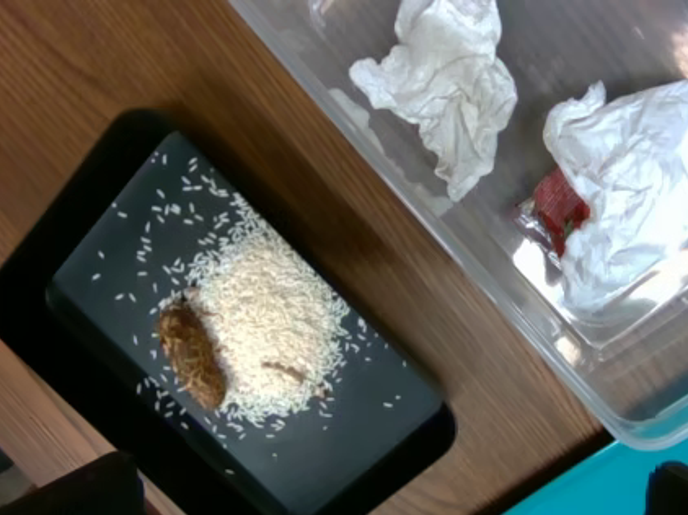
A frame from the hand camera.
Prompt: how much further does the gripper need to advance to be level with the brown scrap at pixel (x=194, y=354)
I need it in cm.
Response: 22.1

Prompt: Tell me whether the jaws would still fall short of the black tray at pixel (x=67, y=268) once pushed 15 centimetres along their axis. (yes/no)
Response: yes

Prompt: How much approach distance remains between the fingertips and the red wrapper at pixel (x=558, y=204)? I need it in cm.
Response: 19.8

